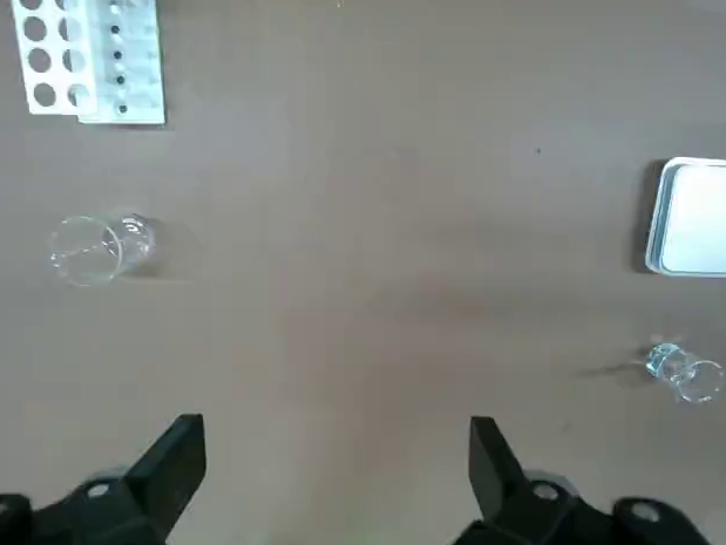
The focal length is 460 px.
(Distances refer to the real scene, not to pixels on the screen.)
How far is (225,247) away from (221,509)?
1.301ft

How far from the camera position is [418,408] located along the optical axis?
25.56 inches

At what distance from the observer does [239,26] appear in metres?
0.542

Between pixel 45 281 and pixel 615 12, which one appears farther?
pixel 45 281

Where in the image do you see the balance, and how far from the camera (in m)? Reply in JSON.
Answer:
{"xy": [697, 219], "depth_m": 0.570}

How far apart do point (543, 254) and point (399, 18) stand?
1.152 feet

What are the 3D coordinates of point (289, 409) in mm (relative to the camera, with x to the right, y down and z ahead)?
(-105, 195, 644)

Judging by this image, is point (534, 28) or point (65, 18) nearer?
point (65, 18)

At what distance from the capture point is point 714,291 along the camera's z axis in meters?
0.627

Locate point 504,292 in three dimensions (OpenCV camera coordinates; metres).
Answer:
(0.193, 0.027, 0.619)

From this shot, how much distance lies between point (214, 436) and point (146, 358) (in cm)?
14.8

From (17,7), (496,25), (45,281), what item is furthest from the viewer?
(45,281)

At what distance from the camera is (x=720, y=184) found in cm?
56.2

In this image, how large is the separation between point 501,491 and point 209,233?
1.798 feet

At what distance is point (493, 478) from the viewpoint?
109 mm

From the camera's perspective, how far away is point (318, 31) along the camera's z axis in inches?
21.48

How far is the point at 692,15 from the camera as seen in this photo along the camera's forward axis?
554 millimetres

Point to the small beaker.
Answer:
(685, 372)

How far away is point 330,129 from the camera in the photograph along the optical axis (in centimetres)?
56.9
